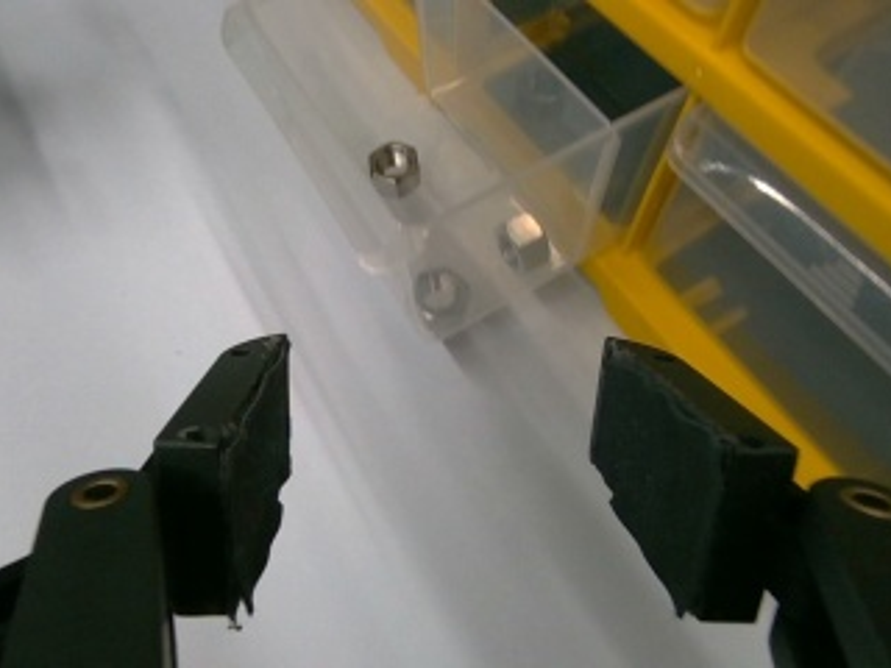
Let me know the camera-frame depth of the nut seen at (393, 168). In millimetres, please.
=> 257 millimetres from the camera.
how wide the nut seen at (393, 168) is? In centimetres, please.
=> Maybe 2.1 centimetres.
